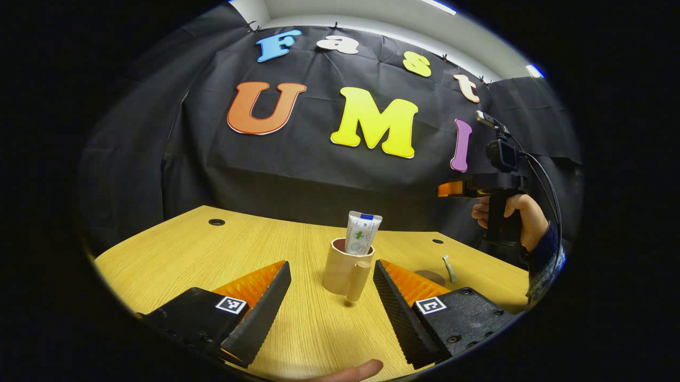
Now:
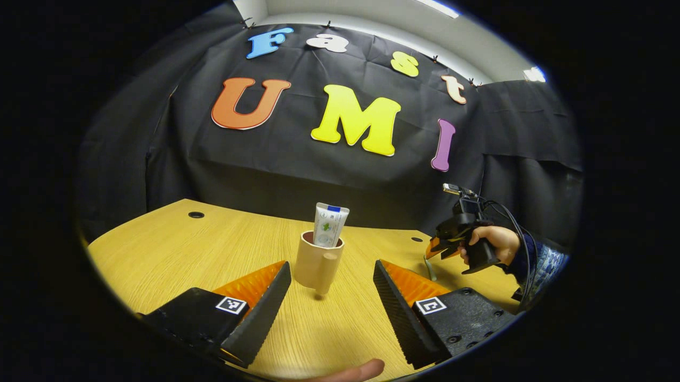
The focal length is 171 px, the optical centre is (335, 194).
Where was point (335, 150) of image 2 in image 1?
[355, 154]
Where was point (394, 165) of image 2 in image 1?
[414, 167]
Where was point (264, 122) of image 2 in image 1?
[283, 127]
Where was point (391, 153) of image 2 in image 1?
[411, 155]
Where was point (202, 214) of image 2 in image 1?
[223, 221]
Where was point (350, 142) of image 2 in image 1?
[370, 145]
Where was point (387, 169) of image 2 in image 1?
[408, 171]
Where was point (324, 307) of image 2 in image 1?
[354, 313]
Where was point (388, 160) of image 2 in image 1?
[408, 162]
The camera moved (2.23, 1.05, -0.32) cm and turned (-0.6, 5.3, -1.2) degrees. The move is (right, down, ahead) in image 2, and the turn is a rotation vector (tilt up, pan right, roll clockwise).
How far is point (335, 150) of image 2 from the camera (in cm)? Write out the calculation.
Same point in image 1: (355, 154)
Lens distortion: small
Without the rotation = (355, 154) rotated by (0.6, -5.3, 1.2) degrees = (340, 153)
Parallax in x = 340 - 335 = 5 px, too small to triangulate
Estimated depth ≈ 61.3 cm
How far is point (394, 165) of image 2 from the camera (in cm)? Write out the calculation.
Same point in image 1: (414, 167)
Lens distortion: too large to triangulate
Estimated depth ≈ 67.2 cm
